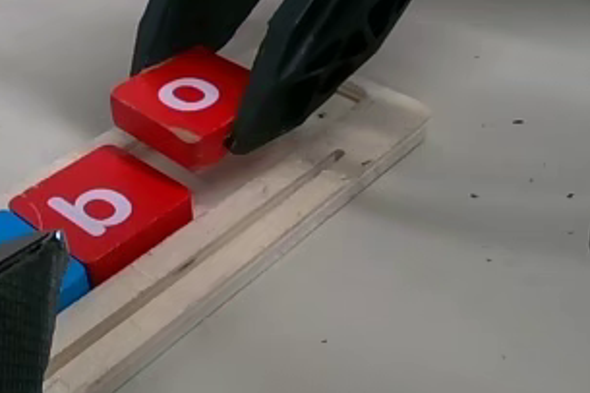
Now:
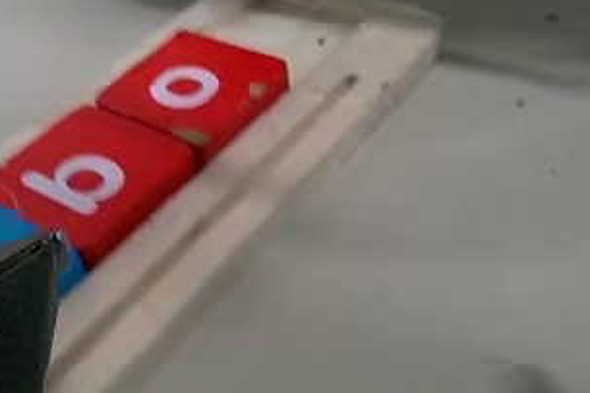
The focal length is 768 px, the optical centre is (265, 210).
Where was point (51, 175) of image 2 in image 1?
[71, 200]
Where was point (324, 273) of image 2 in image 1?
[288, 313]
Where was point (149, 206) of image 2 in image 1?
[150, 240]
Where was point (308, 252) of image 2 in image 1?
[278, 294]
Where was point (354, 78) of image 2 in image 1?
[342, 153]
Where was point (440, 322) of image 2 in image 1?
[377, 364]
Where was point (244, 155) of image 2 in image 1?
[237, 208]
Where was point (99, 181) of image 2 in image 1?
[110, 209]
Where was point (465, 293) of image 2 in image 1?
[402, 343]
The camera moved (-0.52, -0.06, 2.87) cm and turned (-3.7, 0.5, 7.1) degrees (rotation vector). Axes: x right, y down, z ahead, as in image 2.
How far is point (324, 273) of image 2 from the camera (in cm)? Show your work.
In image 1: (288, 313)
Lens distortion: small
With the camera's turn undone = (288, 313) rotated by (3.7, -0.5, -7.1) degrees = (291, 260)
Disparity in x = 291 - 324 = -33 px
Pixels from centre = 291 - 265 = 26 px
Depth = (focal length * move right - pixels from centre * move ahead) / disparity = (768 * (-0.52) - 26 * 2.87) / (-33) = (-399.36 - 74.62) / (-33) = -473.98 / (-33) = 14.4 cm
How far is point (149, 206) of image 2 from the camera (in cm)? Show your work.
In image 1: (150, 240)
Lens distortion: small
With the camera's turn undone = (150, 240) rotated by (3.7, -0.5, -7.1) degrees = (145, 205)
Disparity in x = 145 - 149 = -4 px, too small to triangulate
Estimated depth: about 14.5 cm
